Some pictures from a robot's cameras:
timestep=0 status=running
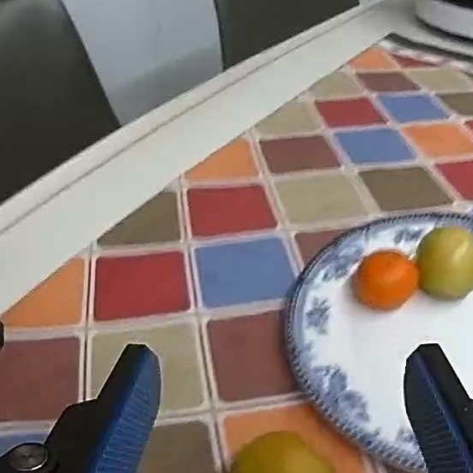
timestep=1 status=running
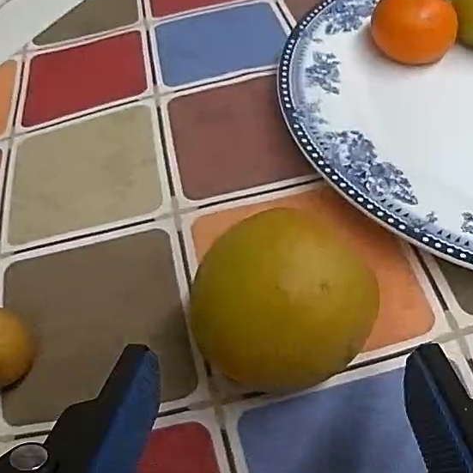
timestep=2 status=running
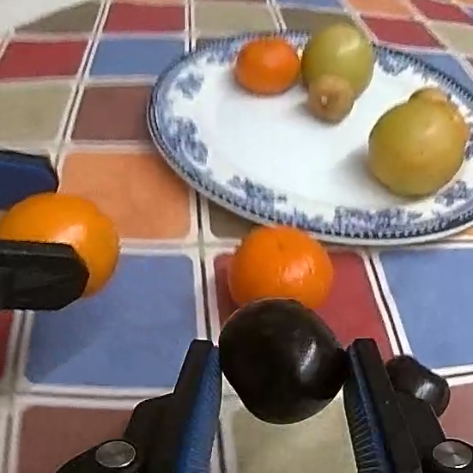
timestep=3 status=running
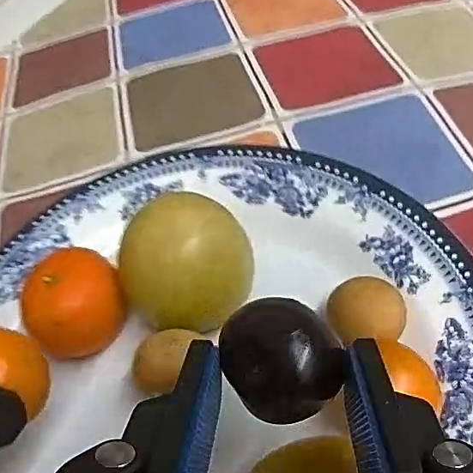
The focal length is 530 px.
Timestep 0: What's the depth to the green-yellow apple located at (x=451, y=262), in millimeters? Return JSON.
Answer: {"value_mm": 328}
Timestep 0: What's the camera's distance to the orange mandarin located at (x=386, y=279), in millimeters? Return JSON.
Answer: {"value_mm": 326}
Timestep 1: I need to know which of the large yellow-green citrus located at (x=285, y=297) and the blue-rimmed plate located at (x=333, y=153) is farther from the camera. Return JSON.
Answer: {"value": "blue-rimmed plate"}
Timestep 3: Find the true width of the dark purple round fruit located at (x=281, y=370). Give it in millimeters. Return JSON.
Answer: {"value_mm": 26}
